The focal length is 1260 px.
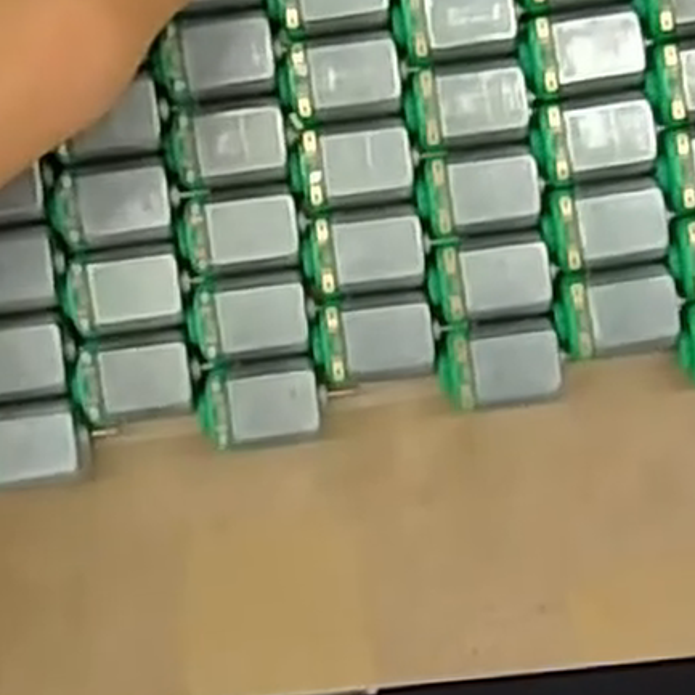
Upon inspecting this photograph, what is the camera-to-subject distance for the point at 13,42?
0.20 metres

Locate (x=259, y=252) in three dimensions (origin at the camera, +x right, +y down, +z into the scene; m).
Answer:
(-0.020, -0.021, 0.281)

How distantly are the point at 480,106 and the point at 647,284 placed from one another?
0.178 ft

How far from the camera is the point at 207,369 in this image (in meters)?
0.28

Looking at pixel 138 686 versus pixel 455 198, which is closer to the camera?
pixel 455 198

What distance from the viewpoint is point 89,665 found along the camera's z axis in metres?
0.30

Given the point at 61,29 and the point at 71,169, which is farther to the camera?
the point at 71,169

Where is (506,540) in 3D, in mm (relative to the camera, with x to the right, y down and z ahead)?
(38, 45, 301)

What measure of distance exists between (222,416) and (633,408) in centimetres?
9.5

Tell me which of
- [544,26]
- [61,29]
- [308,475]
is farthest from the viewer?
[308,475]

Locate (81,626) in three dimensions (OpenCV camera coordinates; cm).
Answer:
(-6.2, 6.5, 30.5)

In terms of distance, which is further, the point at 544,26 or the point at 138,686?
the point at 138,686

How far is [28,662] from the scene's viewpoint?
0.31m

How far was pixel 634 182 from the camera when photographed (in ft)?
0.90

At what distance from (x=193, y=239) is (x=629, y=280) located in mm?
97

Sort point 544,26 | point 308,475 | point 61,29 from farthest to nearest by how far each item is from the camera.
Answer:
point 308,475
point 544,26
point 61,29

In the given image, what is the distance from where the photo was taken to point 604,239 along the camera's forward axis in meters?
0.28

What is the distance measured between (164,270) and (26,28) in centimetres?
8.6

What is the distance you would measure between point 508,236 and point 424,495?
65 millimetres

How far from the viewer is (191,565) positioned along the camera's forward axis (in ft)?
1.00

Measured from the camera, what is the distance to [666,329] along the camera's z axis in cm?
27.8

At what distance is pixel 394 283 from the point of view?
27.9cm

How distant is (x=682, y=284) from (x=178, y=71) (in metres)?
0.12
